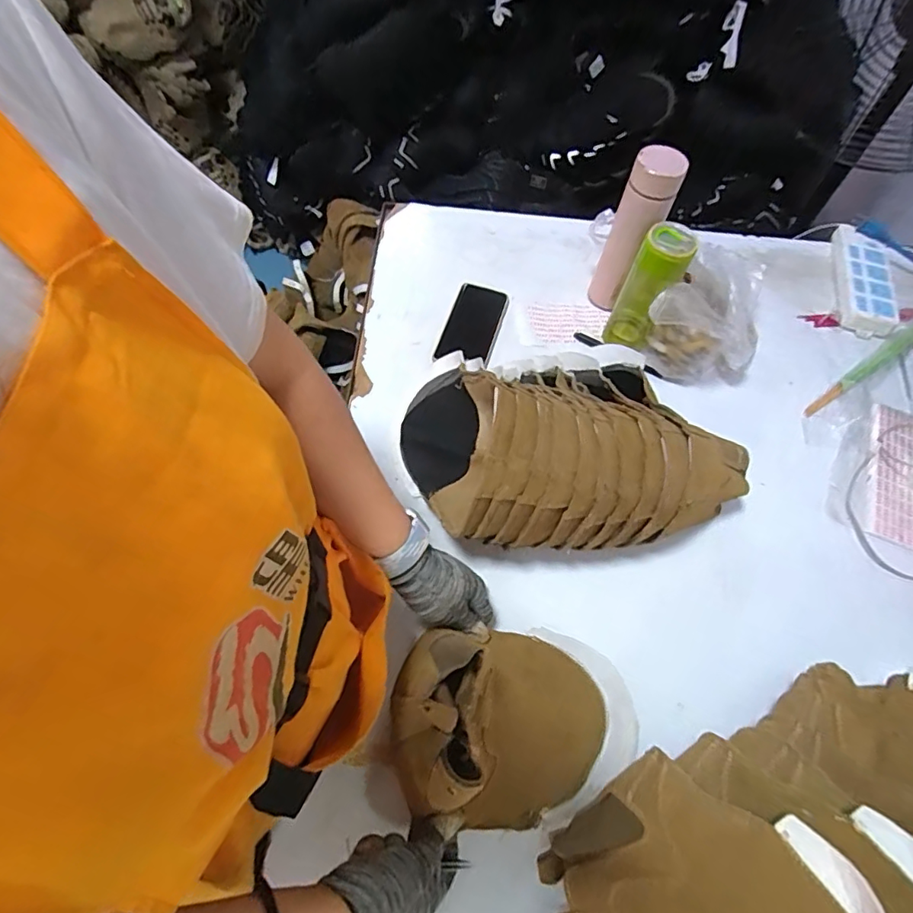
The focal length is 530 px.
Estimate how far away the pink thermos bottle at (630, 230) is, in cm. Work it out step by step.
Edges: (669, 147), (598, 309)
Physical size ≈ 25.2 cm
Size in pixels = √((669 - 598)² + (309 - 147)²) = 177 px
Distance from the camera = focal length × physical size / size in pixels = 530 × 25.2 / 177 = 75.5 cm
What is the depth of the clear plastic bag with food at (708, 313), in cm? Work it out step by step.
Edges: (702, 242), (701, 385)
Physical size ≈ 20.4 cm
Size in pixels = √((702 - 701)² + (385 - 242)²) = 143 px
Distance from the camera = focal length × physical size / size in pixels = 530 × 20.4 / 143 = 75.6 cm
